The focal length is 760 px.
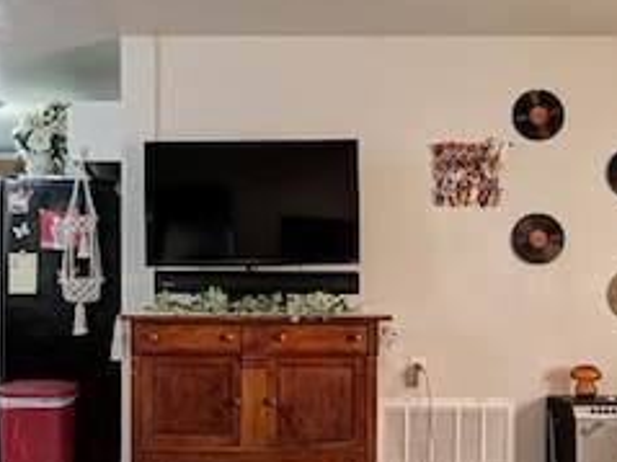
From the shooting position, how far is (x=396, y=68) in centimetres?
414

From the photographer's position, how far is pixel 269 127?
13.2 ft

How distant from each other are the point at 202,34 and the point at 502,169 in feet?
5.59

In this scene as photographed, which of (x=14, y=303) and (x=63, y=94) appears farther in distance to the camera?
(x=63, y=94)

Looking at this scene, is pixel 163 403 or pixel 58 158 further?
pixel 58 158

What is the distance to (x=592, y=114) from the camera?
4.27 meters

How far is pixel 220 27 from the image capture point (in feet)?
12.7

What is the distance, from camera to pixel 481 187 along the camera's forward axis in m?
4.16

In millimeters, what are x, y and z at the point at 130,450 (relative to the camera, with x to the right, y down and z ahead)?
(-820, 1004, 3323)

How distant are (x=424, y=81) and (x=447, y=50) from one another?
0.20m

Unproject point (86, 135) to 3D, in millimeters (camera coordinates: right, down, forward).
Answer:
(-1292, -545, 4279)

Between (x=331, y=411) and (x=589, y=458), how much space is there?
1.34m

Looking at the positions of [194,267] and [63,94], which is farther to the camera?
[63,94]

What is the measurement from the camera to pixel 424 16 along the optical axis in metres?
3.84

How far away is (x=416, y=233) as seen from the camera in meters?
4.10

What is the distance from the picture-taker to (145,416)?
3303mm

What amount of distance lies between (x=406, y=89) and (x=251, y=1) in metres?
1.03

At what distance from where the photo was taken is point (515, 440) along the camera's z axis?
4.07 metres

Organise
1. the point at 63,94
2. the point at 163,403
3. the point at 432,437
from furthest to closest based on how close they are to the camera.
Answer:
the point at 63,94 > the point at 432,437 > the point at 163,403

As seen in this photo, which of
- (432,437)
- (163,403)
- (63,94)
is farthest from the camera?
(63,94)

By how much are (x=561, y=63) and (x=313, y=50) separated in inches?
50.7

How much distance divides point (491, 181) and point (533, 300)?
66cm

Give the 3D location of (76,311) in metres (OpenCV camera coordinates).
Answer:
(-1.32, 0.45, 4.12)
